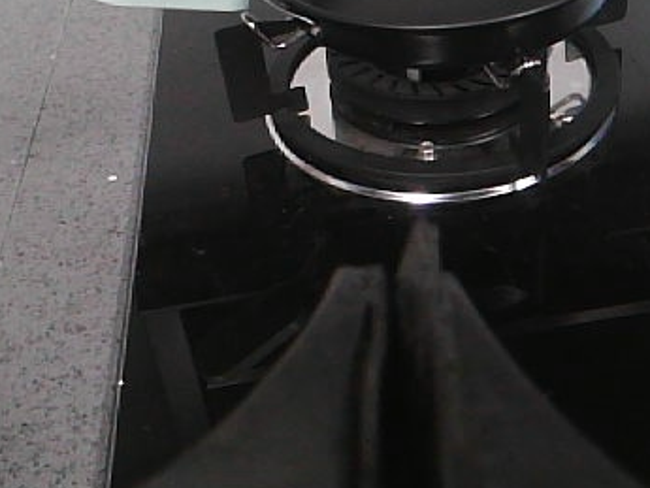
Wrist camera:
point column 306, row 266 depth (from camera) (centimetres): 38.5
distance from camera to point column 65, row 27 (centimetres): 57.1
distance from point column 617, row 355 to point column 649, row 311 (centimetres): 2.5
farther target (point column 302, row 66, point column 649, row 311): point column 302, row 66
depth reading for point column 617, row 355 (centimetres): 33.1
